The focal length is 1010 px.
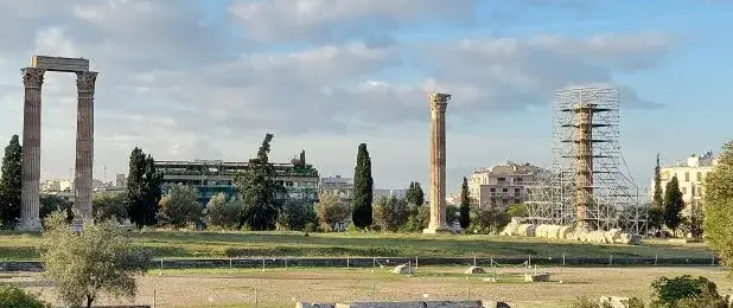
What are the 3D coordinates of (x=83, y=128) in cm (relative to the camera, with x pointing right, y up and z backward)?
(-1427, 126, -4981)

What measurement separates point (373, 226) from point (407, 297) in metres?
41.6

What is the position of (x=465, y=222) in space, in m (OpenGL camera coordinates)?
(6.62, -4.62, -70.88)

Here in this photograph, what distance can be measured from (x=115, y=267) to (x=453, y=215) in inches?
2374

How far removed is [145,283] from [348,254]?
12.0 metres

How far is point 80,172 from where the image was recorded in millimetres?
49726

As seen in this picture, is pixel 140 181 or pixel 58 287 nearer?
pixel 58 287

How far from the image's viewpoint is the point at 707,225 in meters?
28.7

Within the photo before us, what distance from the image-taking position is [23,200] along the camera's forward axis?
47258 mm

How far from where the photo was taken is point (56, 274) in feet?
57.3

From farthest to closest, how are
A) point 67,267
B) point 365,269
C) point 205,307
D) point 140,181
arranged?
point 140,181 → point 365,269 → point 205,307 → point 67,267

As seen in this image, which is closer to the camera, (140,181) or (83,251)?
(83,251)

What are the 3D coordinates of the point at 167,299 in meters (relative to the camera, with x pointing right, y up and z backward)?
(-5.05, -3.70, -25.50)

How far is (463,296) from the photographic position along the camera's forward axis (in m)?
27.1

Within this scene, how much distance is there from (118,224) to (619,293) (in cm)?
1527

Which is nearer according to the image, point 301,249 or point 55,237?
point 55,237

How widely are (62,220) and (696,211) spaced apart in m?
70.9

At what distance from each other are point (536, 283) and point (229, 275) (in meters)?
9.62

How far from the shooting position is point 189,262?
36.0 meters

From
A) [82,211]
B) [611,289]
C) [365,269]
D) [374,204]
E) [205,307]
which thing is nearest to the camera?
[205,307]

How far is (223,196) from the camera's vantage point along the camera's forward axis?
73.3 m

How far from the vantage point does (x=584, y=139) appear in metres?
69.1

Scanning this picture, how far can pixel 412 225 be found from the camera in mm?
67561
